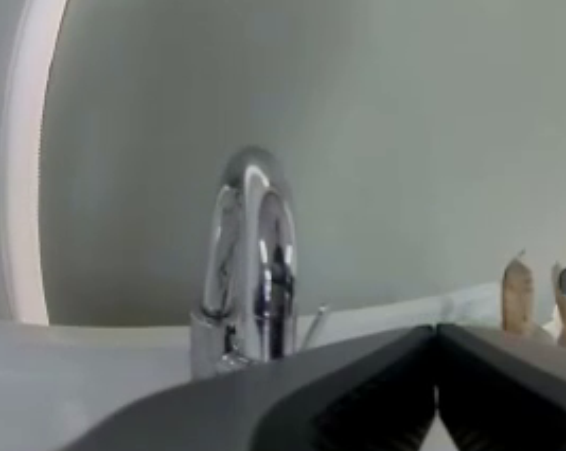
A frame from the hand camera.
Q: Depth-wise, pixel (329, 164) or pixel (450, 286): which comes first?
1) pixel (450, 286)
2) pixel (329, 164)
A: 2)
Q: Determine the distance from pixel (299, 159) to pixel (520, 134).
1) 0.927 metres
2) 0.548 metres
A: 2)
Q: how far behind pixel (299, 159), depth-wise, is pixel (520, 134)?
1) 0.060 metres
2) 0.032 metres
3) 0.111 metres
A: 3)
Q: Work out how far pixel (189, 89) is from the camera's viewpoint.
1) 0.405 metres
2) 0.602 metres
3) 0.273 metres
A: 1)
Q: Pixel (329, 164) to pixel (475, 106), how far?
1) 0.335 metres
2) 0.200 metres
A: 1)
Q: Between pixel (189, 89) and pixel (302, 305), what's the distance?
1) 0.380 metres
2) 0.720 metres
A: 1)
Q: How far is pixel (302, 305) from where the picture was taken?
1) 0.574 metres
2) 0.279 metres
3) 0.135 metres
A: 1)
